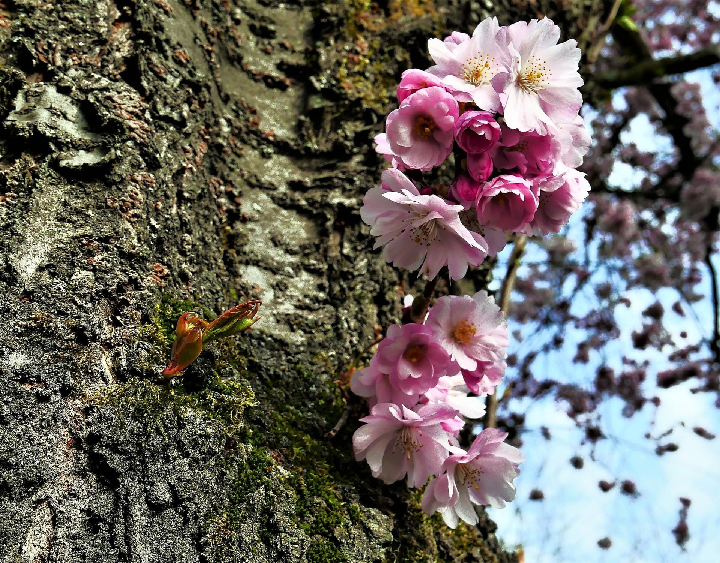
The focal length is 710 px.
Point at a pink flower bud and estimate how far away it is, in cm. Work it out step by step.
Pixel: (506, 203)
Opposite edges: (477, 210), (537, 196)
Size in pixels = sqrt((537 - 477)**2 + (210 - 196)**2) = 62 px
Real size ~ 1.9 cm
Depth = focal length * real size / size in pixels = 710 * 1.9 / 62 = 21.8 cm
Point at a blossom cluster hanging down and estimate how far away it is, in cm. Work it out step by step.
Pixel: (459, 230)
Opposite edges: (423, 508), (505, 29)
Size in pixels = sqrt((505 - 423)**2 + (508 - 29)**2) = 486 px
Real size ~ 15.8 cm
Depth = focal length * real size / size in pixels = 710 * 15.8 / 486 = 23.1 cm
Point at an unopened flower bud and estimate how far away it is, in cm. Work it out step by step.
Pixel: (233, 321)
Opposite edges: (203, 338), (262, 301)
Size in pixels = sqrt((262 - 203)**2 + (338 - 301)**2) = 70 px
Real size ~ 2.2 cm
Depth = focal length * real size / size in pixels = 710 * 2.2 / 70 = 22.3 cm
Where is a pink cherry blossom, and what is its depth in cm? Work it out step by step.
Pixel: (419, 228)
Opposite edges: (367, 192), (475, 264)
Size in pixels = sqrt((475 - 367)**2 + (264 - 192)**2) = 130 px
Real size ~ 4.2 cm
Depth = focal length * real size / size in pixels = 710 * 4.2 / 130 = 22.9 cm
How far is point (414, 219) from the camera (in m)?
0.229
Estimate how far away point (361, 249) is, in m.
0.312
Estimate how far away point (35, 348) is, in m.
0.212
